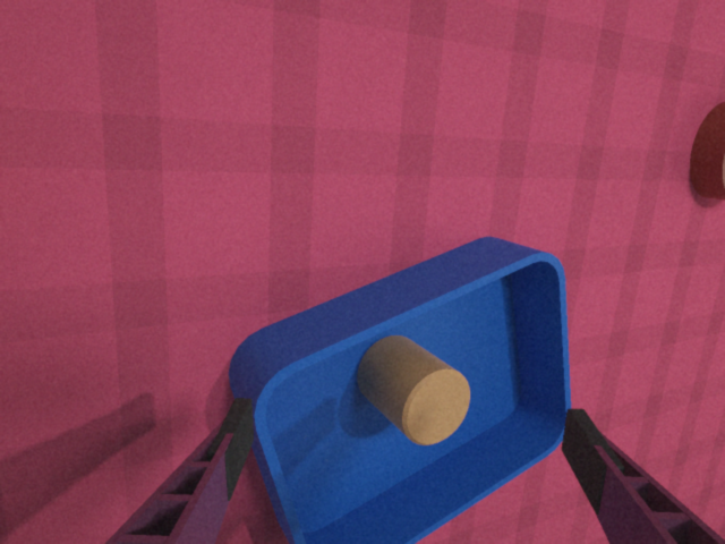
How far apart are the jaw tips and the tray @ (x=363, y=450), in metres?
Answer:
0.111
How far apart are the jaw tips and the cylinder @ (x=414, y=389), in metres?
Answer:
0.055
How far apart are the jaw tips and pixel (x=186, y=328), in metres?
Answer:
0.094
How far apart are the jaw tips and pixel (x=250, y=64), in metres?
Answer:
0.130
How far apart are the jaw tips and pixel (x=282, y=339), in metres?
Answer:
0.069
